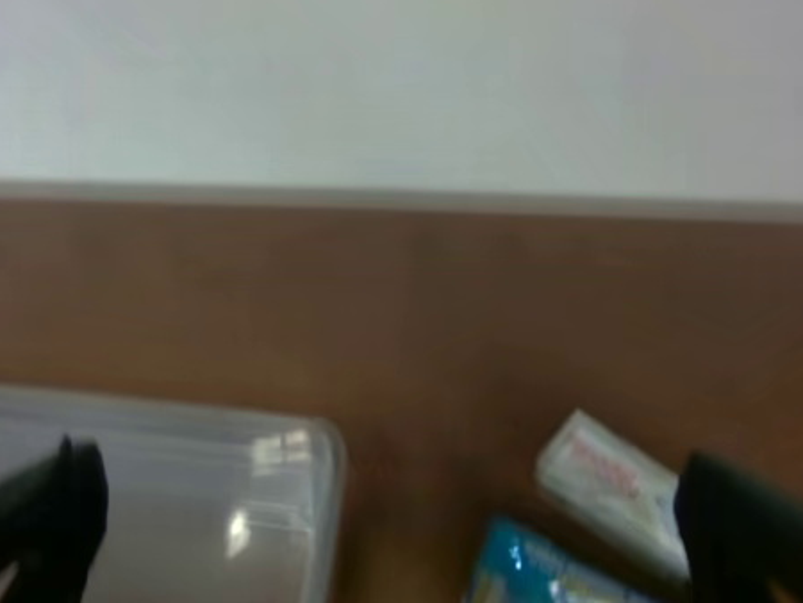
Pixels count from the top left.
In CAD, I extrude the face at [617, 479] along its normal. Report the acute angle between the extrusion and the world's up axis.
Approximately 6 deg.
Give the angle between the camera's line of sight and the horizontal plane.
Approximately 44 deg.
